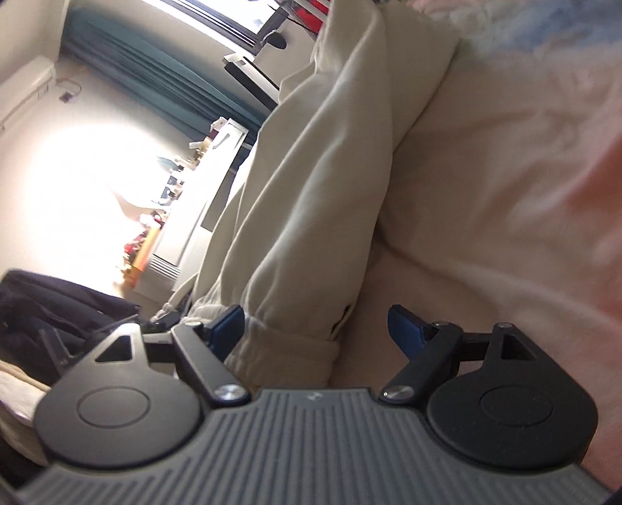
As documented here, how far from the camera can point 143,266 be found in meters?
1.11

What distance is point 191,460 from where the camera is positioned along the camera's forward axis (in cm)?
3.6

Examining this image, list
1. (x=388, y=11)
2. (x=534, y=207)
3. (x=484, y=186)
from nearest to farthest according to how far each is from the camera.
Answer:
(x=534, y=207) < (x=484, y=186) < (x=388, y=11)

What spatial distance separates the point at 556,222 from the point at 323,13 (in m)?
1.11

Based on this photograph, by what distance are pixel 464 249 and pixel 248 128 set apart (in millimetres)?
1942

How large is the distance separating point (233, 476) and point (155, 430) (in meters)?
0.02

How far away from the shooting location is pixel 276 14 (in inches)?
51.14

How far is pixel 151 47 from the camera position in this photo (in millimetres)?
1375

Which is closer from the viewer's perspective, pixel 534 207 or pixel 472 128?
pixel 534 207

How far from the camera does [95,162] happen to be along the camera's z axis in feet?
4.72

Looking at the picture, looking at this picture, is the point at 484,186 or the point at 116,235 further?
the point at 116,235

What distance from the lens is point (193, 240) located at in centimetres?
125.5

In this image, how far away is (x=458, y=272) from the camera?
0.476ft

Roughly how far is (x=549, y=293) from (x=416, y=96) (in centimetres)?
21.5

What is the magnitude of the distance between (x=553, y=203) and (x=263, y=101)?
1.07 meters

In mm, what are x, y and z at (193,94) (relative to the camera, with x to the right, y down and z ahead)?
(-840, -1016, 1662)

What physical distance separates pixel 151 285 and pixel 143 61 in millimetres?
1549

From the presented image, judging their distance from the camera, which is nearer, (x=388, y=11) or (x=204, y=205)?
(x=388, y=11)

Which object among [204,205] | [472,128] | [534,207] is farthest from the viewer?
[204,205]

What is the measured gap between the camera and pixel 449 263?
152mm

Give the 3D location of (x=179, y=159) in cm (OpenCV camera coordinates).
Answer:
(-87.9, -53.7, 165.2)

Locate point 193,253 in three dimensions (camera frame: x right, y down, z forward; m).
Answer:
(-0.563, 0.049, 1.233)

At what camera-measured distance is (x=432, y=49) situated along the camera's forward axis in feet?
0.81
